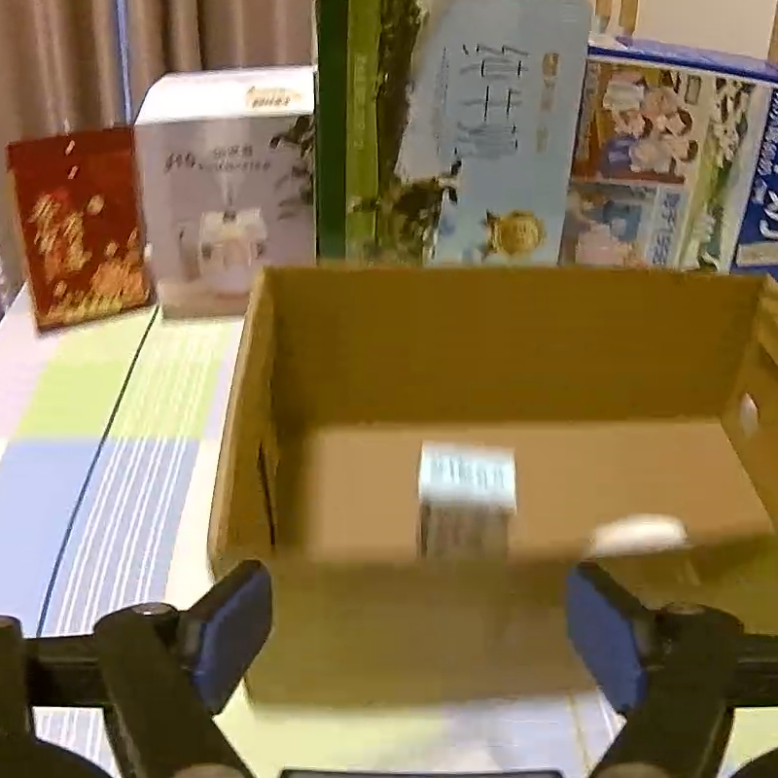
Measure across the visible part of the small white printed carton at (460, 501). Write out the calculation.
Actual size ≈ 3.8 cm
Endpoints: (419, 501), (515, 501)
Size in the image = 515 − 419 = 96 px
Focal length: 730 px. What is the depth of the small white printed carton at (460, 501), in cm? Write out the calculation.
Distance from the camera = focal length × actual size / size in the image = 730 × 3.8 / 96 = 28.9 cm
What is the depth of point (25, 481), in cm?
44.1
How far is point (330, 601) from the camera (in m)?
0.270
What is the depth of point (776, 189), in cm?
61.4
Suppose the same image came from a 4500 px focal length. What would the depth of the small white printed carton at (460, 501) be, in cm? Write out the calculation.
Distance from the camera = focal length × actual size / size in the image = 4500 × 3.8 / 96 = 178.1 cm
